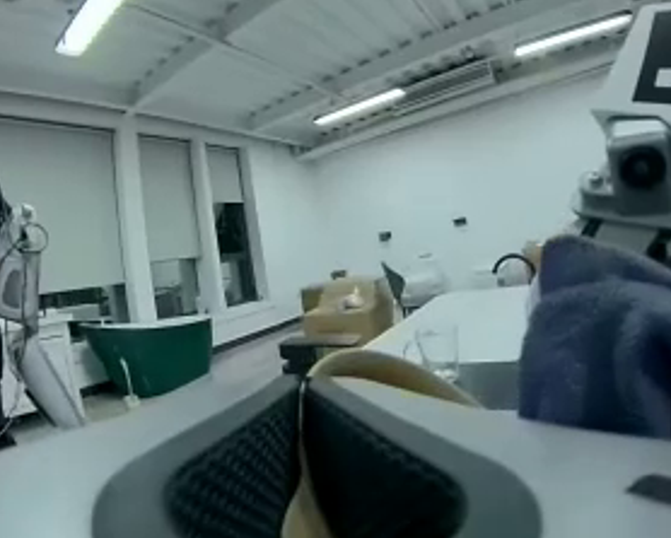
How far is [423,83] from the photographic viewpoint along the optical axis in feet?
13.12

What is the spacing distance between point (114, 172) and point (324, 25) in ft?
8.38

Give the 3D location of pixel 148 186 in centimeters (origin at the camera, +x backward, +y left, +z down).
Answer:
(-359.3, 204.7, -86.0)

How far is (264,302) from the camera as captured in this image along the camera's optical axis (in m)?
4.81

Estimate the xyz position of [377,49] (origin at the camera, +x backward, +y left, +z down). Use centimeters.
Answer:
(-327.4, -47.6, -220.3)

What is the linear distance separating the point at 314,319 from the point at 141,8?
2.84m

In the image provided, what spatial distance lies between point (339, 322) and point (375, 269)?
2.45m

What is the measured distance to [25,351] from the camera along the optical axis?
0.96 m

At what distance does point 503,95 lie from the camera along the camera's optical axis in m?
4.30

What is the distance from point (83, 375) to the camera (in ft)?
8.88

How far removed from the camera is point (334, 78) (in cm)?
374.8

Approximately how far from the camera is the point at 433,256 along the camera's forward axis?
16.955 feet

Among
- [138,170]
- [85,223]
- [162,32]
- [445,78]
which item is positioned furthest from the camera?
[445,78]

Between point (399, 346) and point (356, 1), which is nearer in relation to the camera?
point (399, 346)

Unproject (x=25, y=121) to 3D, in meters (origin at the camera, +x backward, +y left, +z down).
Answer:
(-2.416, 2.797, -1.241)

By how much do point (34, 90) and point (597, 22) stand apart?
16.889 feet

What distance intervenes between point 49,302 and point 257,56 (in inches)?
114.05

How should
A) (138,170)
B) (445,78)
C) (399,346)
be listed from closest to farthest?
(399,346)
(138,170)
(445,78)

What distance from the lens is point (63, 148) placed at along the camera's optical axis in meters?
2.76

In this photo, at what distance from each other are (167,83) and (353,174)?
3.24 metres

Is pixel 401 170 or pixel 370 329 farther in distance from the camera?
pixel 401 170

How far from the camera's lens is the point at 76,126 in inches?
112.24

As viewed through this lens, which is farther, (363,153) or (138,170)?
(363,153)
